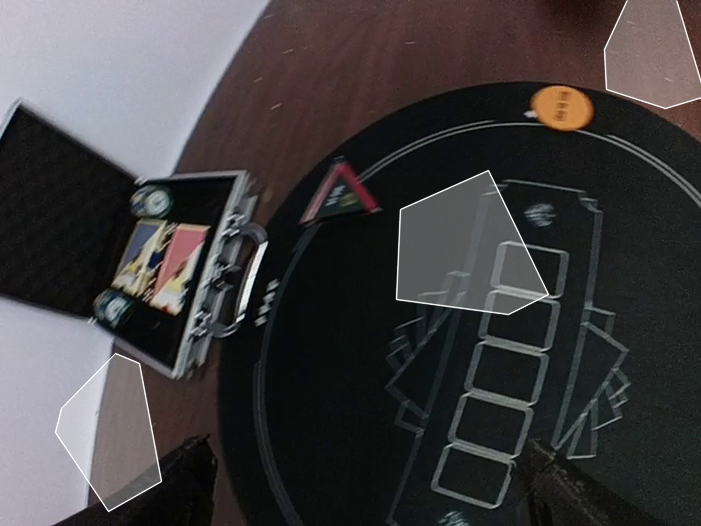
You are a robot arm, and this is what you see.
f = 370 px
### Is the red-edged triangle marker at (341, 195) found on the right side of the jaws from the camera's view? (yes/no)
no

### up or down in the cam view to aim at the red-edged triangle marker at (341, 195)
up

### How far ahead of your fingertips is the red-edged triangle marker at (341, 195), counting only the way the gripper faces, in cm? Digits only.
24.5

